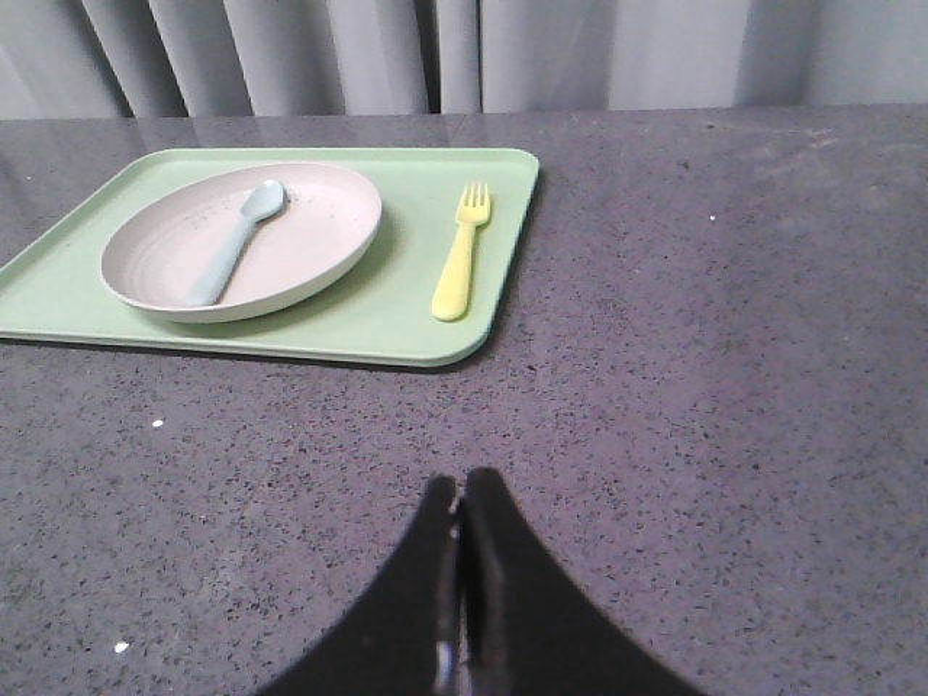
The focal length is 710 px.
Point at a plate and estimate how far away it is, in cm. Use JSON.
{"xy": [152, 260], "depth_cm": 51.8}
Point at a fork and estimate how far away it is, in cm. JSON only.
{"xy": [453, 290], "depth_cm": 45.3}
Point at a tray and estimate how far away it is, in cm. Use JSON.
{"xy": [371, 318], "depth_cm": 45.0}
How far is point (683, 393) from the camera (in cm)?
37.4
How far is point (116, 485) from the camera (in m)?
0.368
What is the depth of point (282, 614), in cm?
30.2
